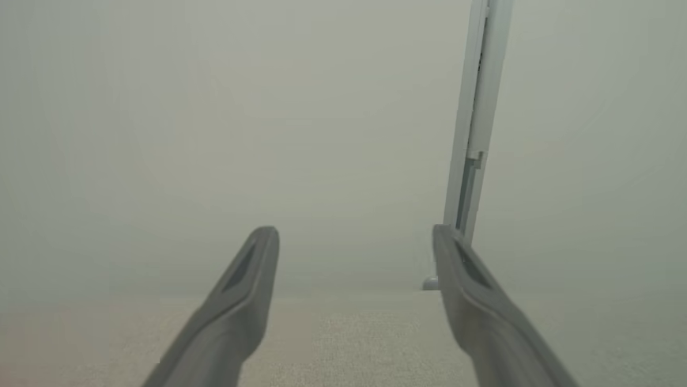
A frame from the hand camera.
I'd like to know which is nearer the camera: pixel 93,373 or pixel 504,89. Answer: pixel 93,373
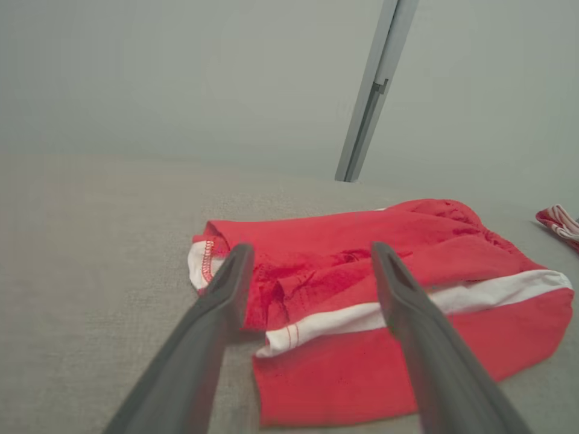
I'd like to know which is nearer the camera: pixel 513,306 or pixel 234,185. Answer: pixel 513,306
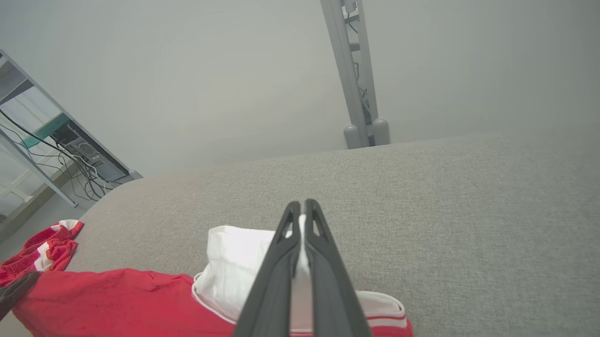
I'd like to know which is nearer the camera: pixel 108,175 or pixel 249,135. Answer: pixel 249,135
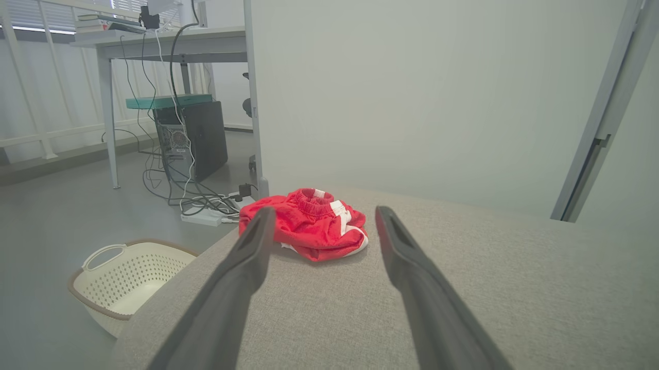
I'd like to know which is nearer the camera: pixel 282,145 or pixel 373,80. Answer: pixel 373,80
